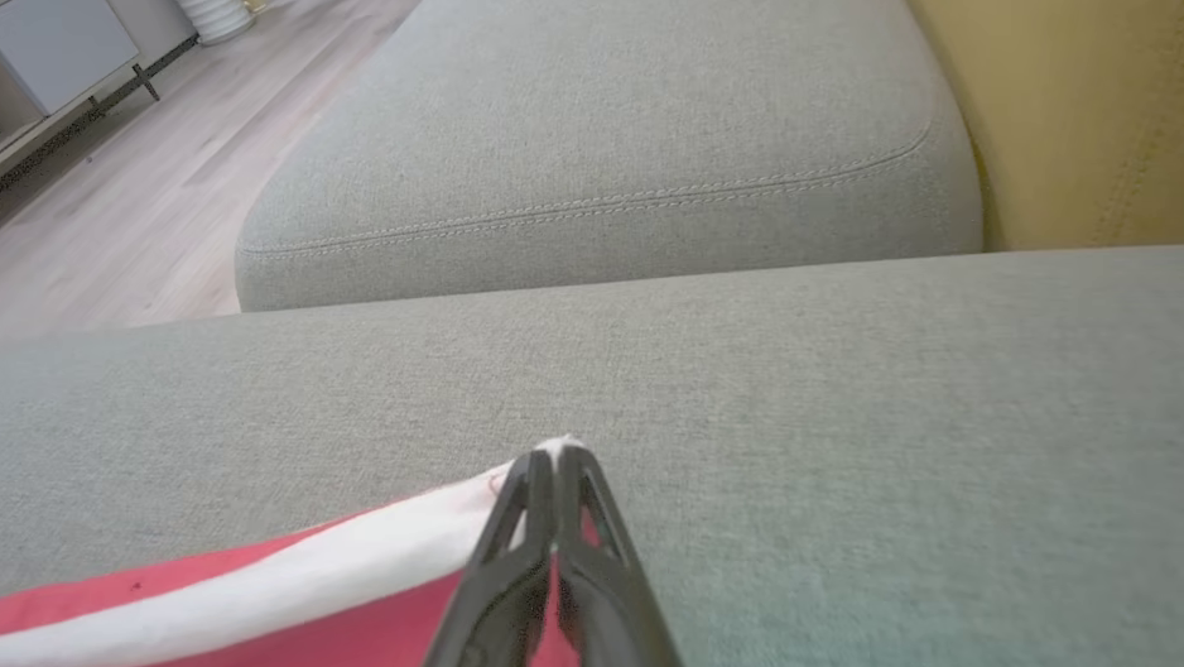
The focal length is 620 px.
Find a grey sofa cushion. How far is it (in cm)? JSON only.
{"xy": [622, 104], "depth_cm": 42.0}
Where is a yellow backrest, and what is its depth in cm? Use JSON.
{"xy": [1165, 66], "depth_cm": 25.2}
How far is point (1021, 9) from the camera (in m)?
0.335
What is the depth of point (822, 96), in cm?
38.2
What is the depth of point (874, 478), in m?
0.169
